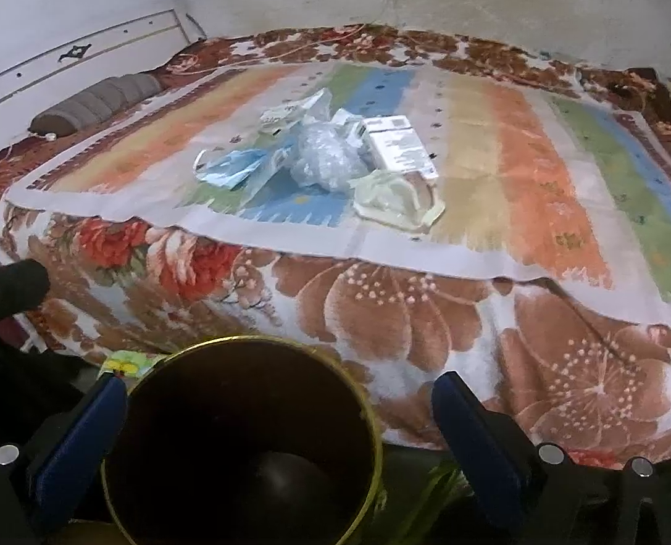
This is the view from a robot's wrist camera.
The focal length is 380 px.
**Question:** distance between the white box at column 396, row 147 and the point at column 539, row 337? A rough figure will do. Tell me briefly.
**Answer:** It comes to 279 mm.

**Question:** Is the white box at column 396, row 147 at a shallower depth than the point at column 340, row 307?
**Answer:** no

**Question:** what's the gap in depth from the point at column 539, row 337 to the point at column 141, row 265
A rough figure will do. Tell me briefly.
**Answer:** It's 108 mm deeper.

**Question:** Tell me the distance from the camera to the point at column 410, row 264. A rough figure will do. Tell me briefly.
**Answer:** 350 mm or so.

